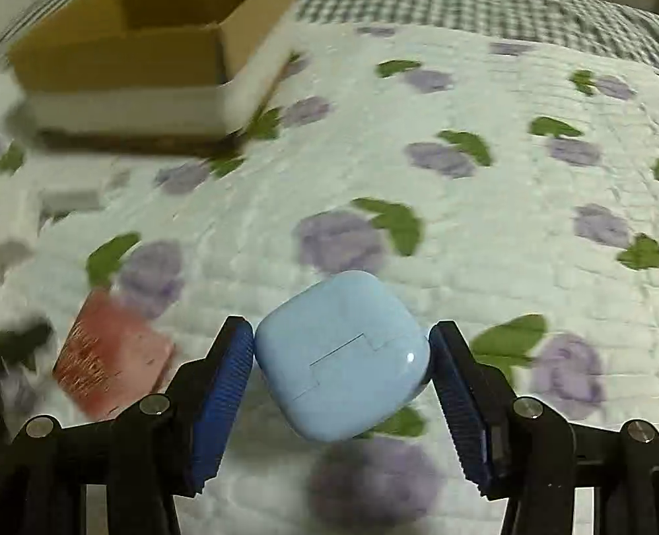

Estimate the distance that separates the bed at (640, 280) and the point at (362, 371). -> 0.189 m
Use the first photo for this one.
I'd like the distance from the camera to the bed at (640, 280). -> 0.184 m
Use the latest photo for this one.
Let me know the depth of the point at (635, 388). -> 0.148 m
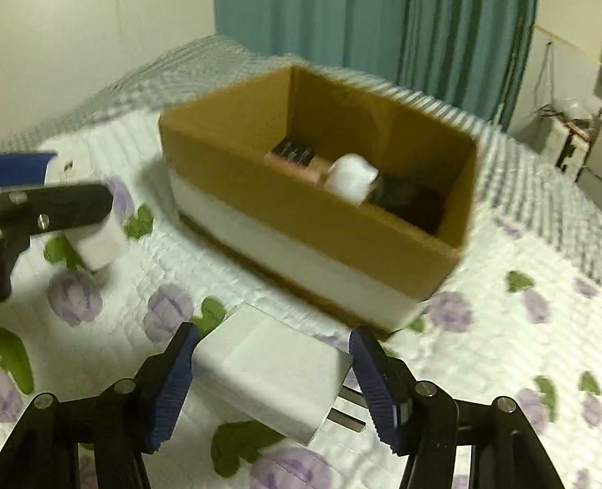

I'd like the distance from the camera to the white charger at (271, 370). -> 0.093 m
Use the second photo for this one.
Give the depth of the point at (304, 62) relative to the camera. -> 0.672 m
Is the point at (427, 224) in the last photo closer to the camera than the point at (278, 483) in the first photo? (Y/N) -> N
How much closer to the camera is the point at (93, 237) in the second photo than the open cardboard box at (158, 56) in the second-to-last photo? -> 0.105 m
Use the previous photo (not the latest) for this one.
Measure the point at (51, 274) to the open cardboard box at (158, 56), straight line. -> 0.164 m
